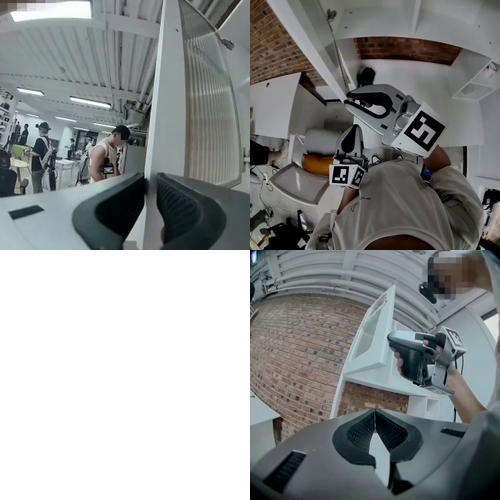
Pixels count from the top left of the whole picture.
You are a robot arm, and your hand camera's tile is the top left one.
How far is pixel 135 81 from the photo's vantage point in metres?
2.63

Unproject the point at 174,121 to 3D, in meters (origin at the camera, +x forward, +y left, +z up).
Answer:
(0.123, -0.056, 0.004)

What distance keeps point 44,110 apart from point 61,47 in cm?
320.1

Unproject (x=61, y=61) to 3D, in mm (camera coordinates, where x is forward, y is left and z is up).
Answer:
(2282, 1451, 1351)

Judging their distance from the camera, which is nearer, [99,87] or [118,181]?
[118,181]

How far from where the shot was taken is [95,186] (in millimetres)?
80

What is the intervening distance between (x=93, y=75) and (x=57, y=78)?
1.21 metres

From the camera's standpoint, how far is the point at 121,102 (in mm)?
3647

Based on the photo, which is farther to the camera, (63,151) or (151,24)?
(63,151)

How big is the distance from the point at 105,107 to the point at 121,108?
578mm

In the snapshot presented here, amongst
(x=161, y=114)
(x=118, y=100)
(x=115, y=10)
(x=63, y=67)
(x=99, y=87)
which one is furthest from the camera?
(x=118, y=100)

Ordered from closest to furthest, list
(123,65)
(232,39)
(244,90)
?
(244,90)
(232,39)
(123,65)

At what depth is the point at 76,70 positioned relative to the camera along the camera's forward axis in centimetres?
255.6

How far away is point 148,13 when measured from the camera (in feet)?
3.65

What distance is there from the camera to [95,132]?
418.9 centimetres

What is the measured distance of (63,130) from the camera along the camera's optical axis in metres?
4.18

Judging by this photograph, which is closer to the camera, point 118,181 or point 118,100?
point 118,181

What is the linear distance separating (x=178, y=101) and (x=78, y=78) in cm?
328.7

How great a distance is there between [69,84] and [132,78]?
72.19 inches

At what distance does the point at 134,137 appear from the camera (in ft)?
10.11

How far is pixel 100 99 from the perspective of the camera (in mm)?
3501

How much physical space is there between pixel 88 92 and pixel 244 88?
3321mm

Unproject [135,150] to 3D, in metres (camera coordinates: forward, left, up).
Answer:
(2.258, -0.202, -0.498)
